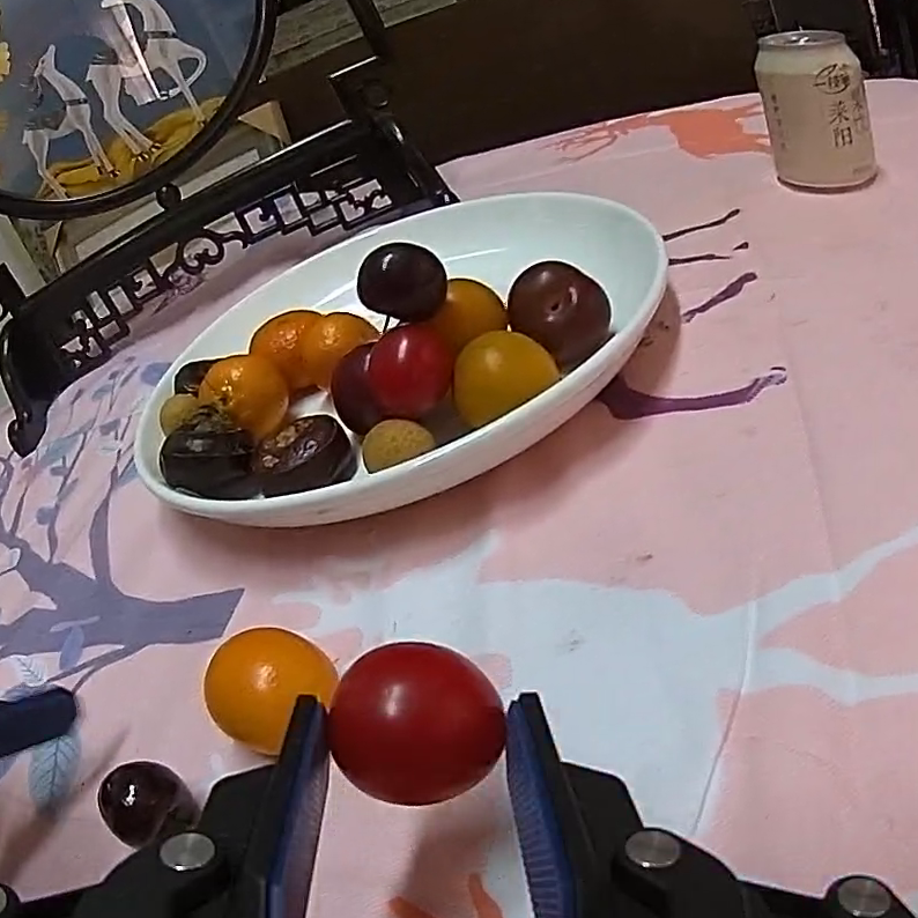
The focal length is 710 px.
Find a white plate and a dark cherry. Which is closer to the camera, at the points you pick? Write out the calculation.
White plate: pixel (480, 237), depth ≈ 37.2 cm
Dark cherry: pixel (404, 280), depth ≈ 22.9 cm
Depths: 22.9 < 37.2
Closer to the camera: dark cherry
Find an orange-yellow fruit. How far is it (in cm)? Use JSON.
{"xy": [256, 676], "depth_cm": 18.7}
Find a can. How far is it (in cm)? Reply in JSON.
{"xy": [808, 76], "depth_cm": 27.7}
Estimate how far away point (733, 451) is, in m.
0.212
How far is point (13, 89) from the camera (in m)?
0.388
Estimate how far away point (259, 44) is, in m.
0.420
